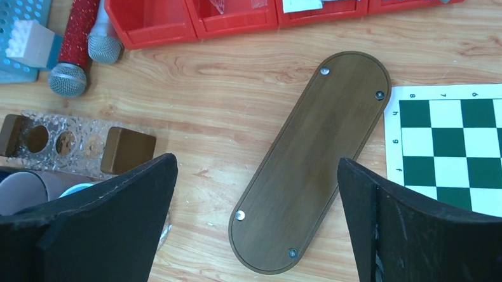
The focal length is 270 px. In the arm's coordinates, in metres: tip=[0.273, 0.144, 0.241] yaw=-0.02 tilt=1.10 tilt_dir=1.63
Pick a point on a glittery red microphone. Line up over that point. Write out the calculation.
Glittery red microphone: pixel (66, 75)
Going straight down, the gripper lands at: (290, 176)
Gap right in the picture ~ -0.338 m
Gap up in the picture ~ 0.155 m
Picture right, in the arm's axes = (cos(yaw), sin(yaw)) = (cos(-0.02), sin(-0.02)) = (1.000, -0.020)
Picture up, in the arm's axes = (-sin(yaw), cos(yaw)) = (0.020, 1.000)
Move = gap right * picture right + gap up * picture up = -0.338 * (1.000, -0.020) + 0.155 * (0.020, 1.000) = (-0.335, 0.162) m
Target = tip + move = (0.273, 0.144) + (-0.335, 0.162) = (-0.062, 0.306) m
Length of the move = sqrt((-0.335)**2 + 0.162**2) = 0.372 m
Lined up before the move (within 0.02 m)? 0.372 >= 0.02, so no
